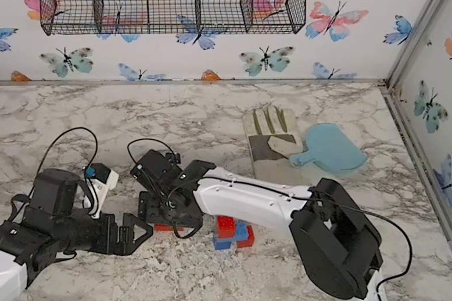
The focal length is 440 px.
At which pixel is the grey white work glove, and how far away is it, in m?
(280, 126), 1.123 m
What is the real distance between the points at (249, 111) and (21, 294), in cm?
77.8
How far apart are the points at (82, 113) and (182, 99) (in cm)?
27.1
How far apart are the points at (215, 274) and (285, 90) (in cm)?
57.0
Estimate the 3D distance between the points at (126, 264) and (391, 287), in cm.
53.5
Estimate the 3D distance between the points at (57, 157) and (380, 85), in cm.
92.3
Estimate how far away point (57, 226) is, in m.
0.665
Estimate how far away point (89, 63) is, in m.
1.225
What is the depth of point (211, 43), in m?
1.178
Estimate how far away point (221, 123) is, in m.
1.145
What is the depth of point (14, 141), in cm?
110.6
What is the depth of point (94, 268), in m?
0.897
